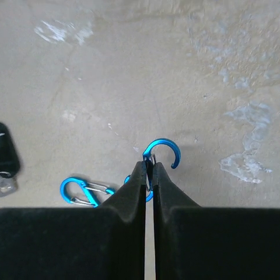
### Guess how far the black key located at (0,158) is from the lens.
Looks like 0.198 m.

### From this vantage point, how far off is the blue clip located at (160,152)?
The camera is 0.176 m from the blue clip located at (160,152).

### Report the depth value at point (61,99).
That's 0.183 m.

